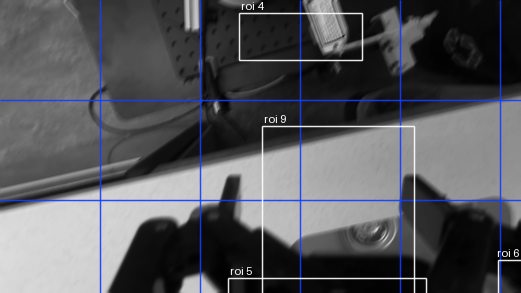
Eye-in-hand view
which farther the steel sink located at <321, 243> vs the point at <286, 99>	The point at <286, 99>
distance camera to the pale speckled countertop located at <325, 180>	47.5 centimetres
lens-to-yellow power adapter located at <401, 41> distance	50.9 centimetres
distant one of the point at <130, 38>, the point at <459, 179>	The point at <130, 38>
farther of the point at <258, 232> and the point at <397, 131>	The point at <397, 131>
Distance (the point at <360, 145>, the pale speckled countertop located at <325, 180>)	7.7 centimetres
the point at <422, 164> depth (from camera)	47.0 centimetres
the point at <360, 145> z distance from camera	46.3 centimetres
